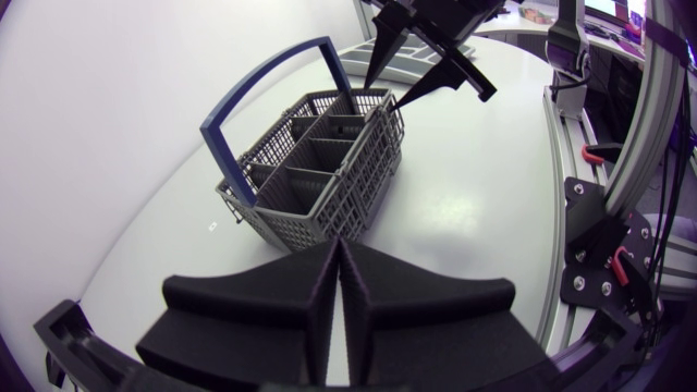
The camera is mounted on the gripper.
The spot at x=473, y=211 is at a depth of 28 cm.
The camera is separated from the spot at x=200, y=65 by 65 cm.
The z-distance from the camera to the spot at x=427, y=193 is 32 cm.
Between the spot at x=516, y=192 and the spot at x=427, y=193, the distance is 13 cm.
